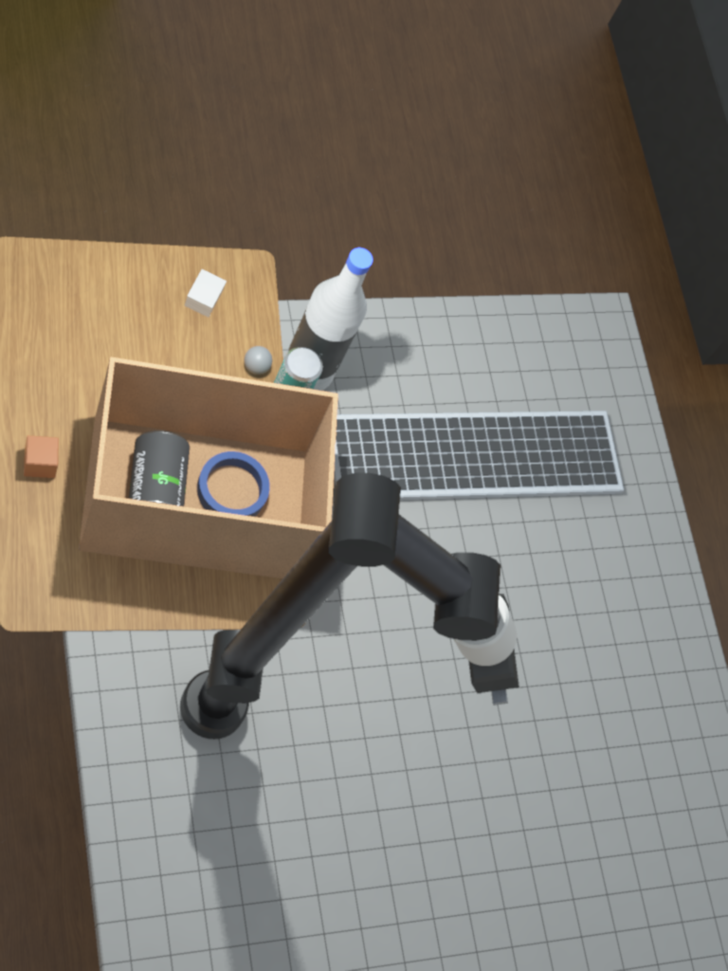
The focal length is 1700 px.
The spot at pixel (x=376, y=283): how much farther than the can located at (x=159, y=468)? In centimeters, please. 120 cm
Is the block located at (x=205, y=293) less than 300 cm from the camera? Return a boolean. true
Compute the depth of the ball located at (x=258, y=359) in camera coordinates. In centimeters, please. 238 cm
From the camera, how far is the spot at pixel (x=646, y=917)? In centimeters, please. 223 cm
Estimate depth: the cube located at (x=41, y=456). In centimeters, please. 223 cm
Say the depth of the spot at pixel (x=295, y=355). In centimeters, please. 229 cm
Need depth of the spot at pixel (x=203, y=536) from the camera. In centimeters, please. 218 cm
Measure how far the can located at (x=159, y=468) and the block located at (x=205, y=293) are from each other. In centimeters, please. 31 cm
